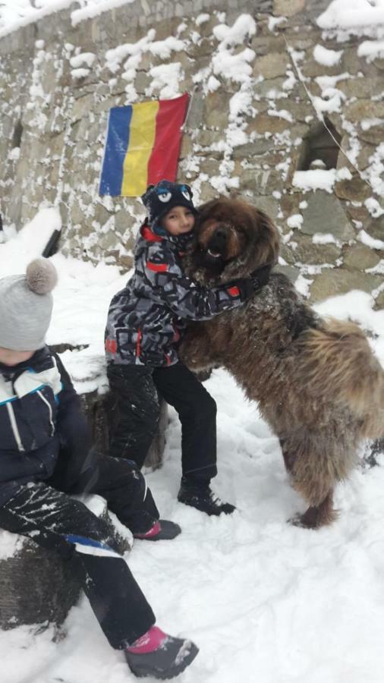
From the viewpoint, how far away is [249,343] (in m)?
2.46

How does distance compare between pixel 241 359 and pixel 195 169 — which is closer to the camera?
pixel 241 359

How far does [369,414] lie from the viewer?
91.4 inches

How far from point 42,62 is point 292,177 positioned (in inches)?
185

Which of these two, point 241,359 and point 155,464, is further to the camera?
point 155,464

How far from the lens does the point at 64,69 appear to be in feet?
22.9

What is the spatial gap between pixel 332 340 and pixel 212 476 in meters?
0.96

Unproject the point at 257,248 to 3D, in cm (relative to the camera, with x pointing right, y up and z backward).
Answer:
(31, 44, -241)

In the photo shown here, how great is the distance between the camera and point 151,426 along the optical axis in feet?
8.45

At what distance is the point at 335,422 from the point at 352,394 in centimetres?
21

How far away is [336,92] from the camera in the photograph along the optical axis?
14.8 feet

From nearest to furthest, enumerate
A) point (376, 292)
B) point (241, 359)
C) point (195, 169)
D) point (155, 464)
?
point (241, 359) < point (155, 464) < point (376, 292) < point (195, 169)

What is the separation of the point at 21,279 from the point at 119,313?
2.58 ft

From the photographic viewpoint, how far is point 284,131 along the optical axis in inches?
188

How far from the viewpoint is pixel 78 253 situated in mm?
6648

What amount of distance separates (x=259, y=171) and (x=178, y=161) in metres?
1.03

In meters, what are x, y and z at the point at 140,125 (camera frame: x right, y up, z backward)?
(-0.59, 2.44, -5.80)

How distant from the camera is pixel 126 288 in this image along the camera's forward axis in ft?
8.75

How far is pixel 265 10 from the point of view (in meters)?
4.80

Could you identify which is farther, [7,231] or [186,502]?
[7,231]

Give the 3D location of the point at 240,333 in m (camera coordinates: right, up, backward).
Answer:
(0.23, 0.04, -2.46)

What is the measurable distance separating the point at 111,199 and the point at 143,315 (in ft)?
13.5

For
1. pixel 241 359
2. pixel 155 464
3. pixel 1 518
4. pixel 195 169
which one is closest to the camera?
pixel 1 518
